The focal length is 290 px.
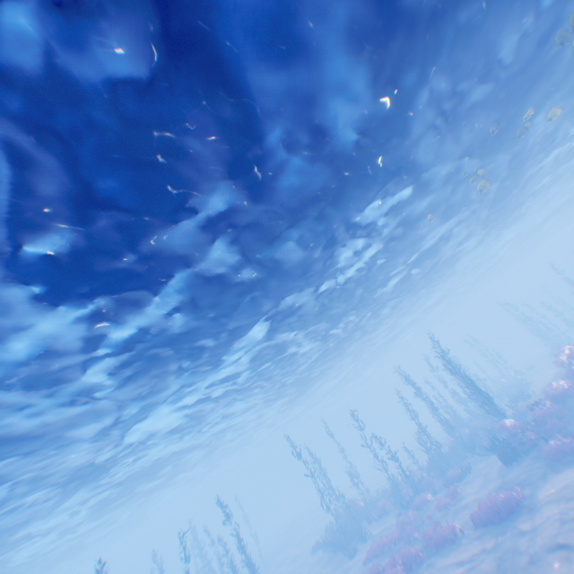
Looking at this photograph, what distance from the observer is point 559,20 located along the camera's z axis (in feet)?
31.1

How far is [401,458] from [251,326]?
32679mm

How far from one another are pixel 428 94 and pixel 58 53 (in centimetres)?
935

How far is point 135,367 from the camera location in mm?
11703

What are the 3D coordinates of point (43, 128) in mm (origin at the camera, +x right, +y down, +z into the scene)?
(-4010, -2607, 4727)

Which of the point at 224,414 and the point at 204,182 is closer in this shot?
the point at 204,182

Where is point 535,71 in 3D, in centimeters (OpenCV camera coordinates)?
(953, -826, 1099)

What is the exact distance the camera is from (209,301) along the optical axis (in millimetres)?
10984

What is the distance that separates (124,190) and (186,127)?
74.1 inches

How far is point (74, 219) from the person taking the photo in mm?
6070

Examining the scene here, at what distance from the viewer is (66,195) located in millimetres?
5656

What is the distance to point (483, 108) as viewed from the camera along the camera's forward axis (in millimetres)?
11039

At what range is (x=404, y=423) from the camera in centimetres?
6506

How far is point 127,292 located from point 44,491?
660 inches

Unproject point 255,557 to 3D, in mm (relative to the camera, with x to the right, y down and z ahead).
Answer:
(-4219, 35833, 38031)

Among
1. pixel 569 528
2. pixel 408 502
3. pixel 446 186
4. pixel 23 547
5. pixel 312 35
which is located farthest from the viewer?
pixel 23 547

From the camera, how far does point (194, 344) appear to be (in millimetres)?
12883

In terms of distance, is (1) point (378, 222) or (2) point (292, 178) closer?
(2) point (292, 178)

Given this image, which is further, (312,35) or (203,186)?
(203,186)

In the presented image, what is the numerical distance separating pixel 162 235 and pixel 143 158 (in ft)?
7.00

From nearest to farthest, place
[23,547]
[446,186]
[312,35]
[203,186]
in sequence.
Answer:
[312,35] → [203,186] → [446,186] → [23,547]

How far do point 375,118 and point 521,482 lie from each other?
18.0 m

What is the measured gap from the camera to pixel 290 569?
80.8 feet
